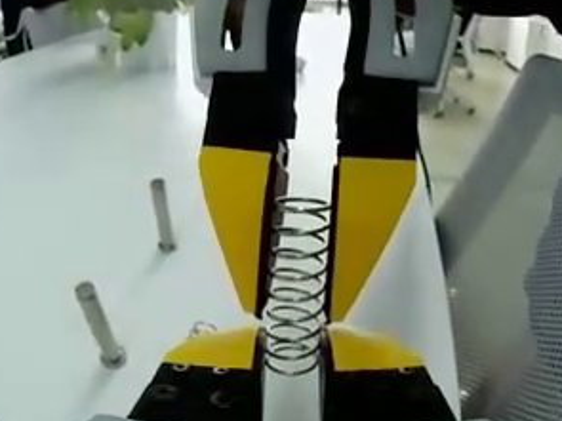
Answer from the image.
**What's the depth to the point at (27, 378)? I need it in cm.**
19.3 cm.

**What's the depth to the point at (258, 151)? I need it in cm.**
10.8 cm.

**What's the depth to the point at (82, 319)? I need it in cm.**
24.1 cm.

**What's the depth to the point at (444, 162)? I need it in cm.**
228.6 cm.

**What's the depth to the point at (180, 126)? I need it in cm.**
52.9 cm.

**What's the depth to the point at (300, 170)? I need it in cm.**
42.3 cm.

